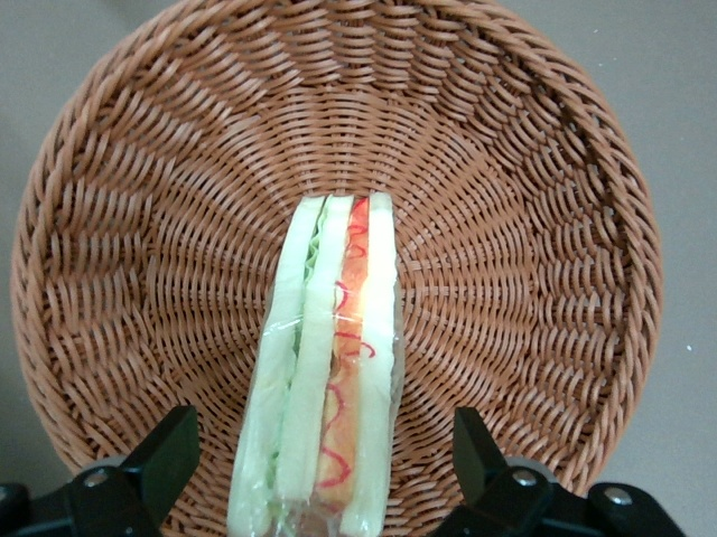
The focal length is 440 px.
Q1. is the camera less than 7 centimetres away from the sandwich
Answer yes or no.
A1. no

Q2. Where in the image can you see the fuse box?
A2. no fuse box in view

